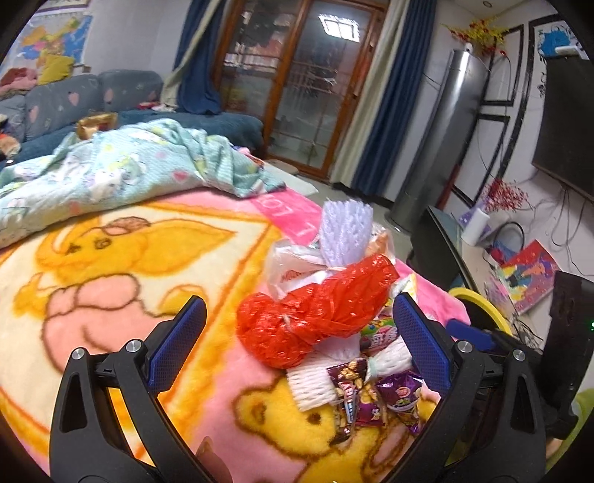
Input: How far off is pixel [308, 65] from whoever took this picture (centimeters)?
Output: I'd say 193.2 cm.
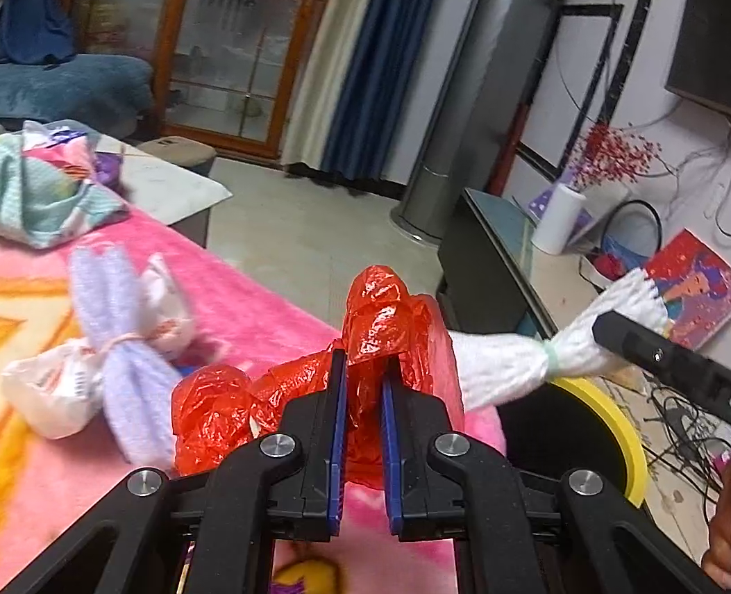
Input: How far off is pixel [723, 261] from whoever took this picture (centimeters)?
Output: I'd say 74.1 cm.
